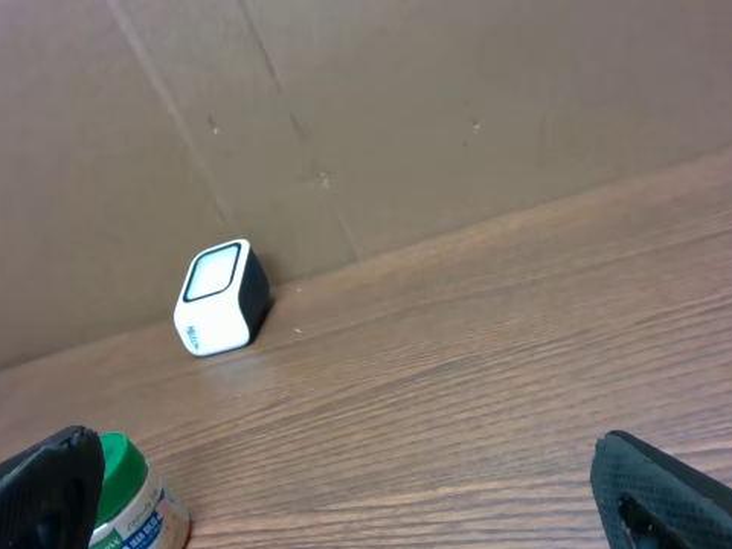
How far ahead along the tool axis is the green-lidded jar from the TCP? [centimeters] 14.5 cm along the approach axis.
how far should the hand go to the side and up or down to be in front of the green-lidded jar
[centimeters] You'd go 13.9 cm left and 19.9 cm down.
